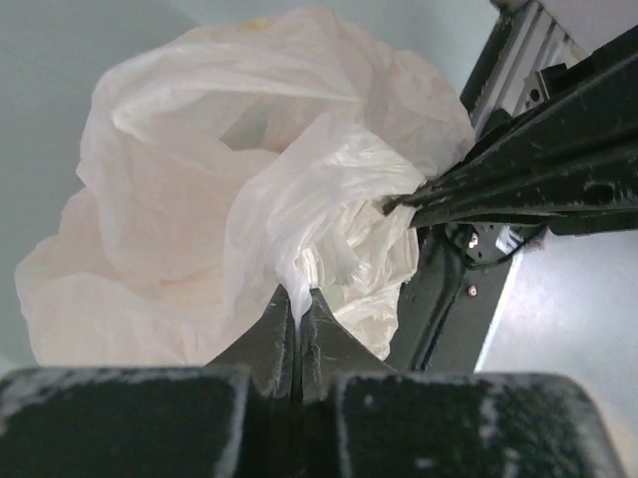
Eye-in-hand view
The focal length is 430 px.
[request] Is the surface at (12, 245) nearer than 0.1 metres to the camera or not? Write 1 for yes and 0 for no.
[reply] 0
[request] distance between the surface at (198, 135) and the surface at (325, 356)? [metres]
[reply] 0.118
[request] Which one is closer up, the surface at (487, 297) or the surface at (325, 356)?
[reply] surface at (325, 356)
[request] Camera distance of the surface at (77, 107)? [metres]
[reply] 0.329
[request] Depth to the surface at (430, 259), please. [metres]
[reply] 0.454
